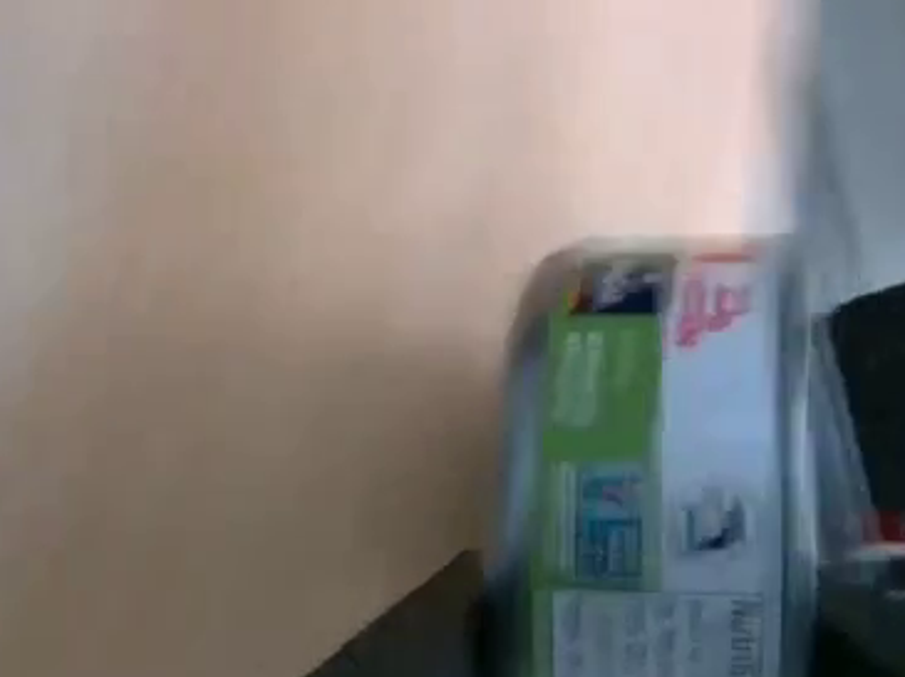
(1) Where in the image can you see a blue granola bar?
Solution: There isn't a blue granola bar in this view.
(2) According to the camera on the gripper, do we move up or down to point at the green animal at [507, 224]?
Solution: I can't spot any green animal.
(3) Could you estimate how far the green-labelled can at [655, 531] is from the camera? (in centimeters)
Solution: 8.2 cm
